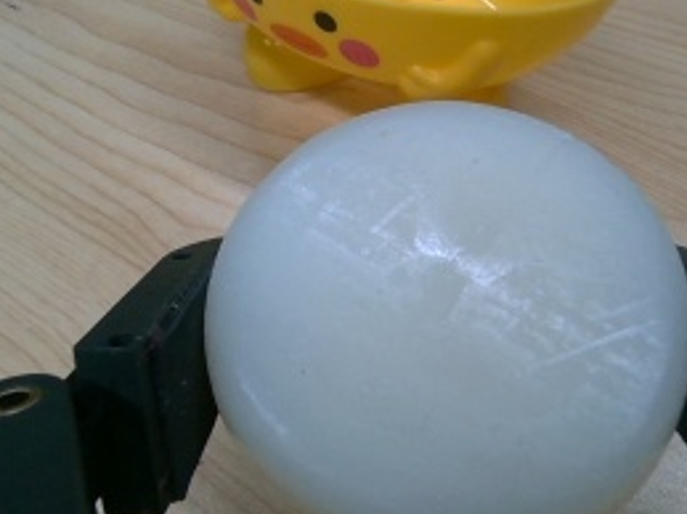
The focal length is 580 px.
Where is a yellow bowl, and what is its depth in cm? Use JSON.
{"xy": [428, 14], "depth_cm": 12.1}
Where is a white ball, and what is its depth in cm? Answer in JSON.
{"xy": [449, 327], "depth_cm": 6.7}
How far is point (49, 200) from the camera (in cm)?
16.8
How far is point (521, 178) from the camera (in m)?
0.07
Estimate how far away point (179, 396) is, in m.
0.07
